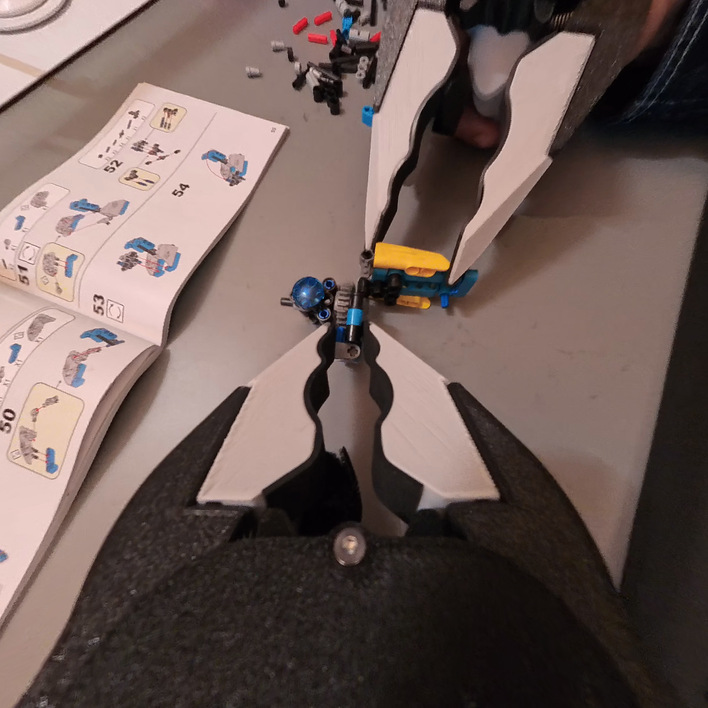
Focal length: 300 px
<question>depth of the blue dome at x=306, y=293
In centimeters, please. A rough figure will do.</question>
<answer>The blue dome at x=306, y=293 sits about 15 cm away.</answer>
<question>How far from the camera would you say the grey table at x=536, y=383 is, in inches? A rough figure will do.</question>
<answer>Roughly 7 in from the viewpoint.</answer>
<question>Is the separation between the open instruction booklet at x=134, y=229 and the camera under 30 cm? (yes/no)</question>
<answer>yes</answer>
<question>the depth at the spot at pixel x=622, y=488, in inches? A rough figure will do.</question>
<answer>Maybe 6 in.</answer>
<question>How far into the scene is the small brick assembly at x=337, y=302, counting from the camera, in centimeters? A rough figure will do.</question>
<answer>Close to 15 cm.</answer>
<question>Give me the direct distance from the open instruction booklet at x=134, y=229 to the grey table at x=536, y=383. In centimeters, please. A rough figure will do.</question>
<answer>It's about 26 cm.</answer>
